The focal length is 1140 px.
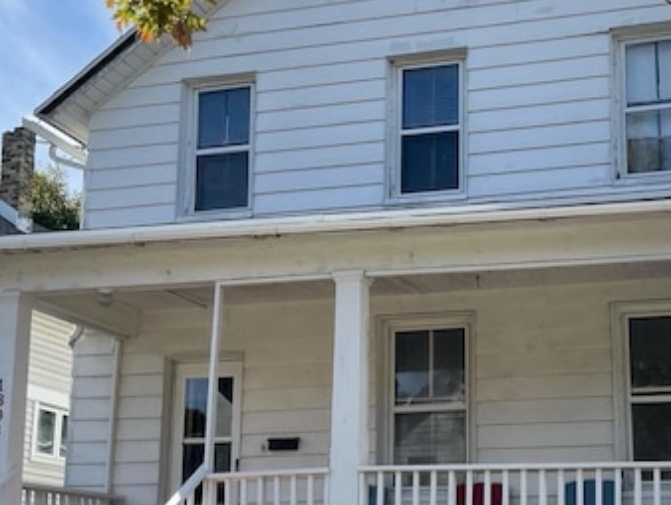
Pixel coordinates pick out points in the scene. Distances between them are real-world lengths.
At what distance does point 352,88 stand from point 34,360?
10863mm

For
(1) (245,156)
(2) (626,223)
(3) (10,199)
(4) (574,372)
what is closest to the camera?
(2) (626,223)

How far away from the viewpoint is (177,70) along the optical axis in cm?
1154

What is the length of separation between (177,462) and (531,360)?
11.4ft

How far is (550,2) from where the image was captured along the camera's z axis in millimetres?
10382

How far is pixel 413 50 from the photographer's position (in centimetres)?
1070

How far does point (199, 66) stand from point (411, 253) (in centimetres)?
400

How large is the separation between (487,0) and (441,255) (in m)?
3.25

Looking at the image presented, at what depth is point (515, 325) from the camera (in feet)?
31.8

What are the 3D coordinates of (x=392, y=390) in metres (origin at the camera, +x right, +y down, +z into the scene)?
(0.50, 1.22, 9.99)

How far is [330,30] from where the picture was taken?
437 inches

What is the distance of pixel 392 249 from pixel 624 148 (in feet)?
8.88

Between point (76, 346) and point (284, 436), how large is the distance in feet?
7.67

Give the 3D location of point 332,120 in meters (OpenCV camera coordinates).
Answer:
(-0.02, -1.24, 10.85)

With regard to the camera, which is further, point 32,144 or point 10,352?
point 32,144

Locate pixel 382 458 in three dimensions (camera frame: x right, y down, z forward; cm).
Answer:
(40, 179, 985)

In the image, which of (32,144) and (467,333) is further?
(32,144)

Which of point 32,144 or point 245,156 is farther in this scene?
point 32,144

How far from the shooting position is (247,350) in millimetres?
10534

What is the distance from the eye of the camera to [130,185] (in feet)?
37.4

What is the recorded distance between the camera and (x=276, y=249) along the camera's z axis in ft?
28.9

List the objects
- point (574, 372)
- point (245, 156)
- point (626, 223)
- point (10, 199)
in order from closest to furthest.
1. point (626, 223)
2. point (574, 372)
3. point (245, 156)
4. point (10, 199)

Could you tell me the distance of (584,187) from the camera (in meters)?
9.83
